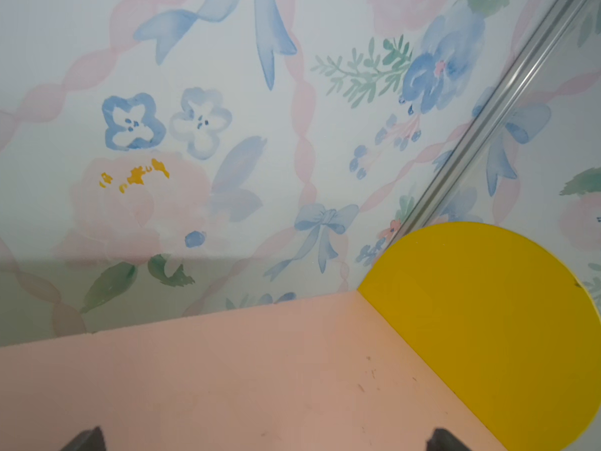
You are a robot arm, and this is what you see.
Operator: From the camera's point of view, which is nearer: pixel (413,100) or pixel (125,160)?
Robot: Pixel (125,160).
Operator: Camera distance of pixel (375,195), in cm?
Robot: 64.5 centimetres.
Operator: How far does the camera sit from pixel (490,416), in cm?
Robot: 29.3 centimetres.
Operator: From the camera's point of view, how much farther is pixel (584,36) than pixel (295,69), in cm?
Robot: 19.7 centimetres.
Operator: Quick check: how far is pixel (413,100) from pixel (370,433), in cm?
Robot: 47.4 centimetres.
